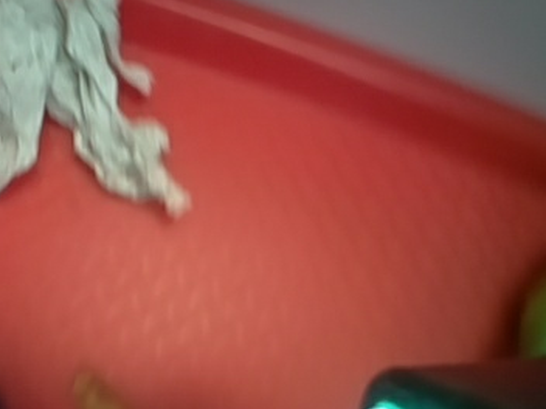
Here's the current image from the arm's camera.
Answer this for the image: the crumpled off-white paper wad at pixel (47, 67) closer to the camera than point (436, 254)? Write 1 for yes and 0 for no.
1
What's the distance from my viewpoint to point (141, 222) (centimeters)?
15.9 cm
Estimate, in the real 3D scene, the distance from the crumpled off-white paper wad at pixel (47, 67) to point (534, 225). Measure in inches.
6.8 in
